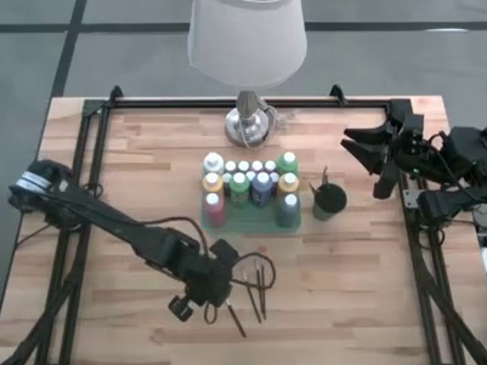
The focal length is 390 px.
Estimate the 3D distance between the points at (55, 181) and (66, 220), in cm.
22.8
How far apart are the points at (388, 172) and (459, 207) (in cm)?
38.4
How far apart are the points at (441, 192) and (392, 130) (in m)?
0.295
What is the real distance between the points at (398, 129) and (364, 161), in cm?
10.1
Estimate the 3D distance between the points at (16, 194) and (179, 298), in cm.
38.1
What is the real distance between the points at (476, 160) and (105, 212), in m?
0.605
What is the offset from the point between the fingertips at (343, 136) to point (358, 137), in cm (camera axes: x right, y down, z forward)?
3.2, 0.2, 0.8
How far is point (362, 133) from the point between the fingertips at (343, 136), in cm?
3.6
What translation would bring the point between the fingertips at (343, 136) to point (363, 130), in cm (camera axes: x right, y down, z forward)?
3.9, -1.1, 0.2
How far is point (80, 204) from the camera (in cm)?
65.1
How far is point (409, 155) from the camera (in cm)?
65.4
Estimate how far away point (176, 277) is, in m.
0.705
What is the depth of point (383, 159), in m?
0.662
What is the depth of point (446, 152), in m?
0.622
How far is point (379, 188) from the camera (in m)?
0.641
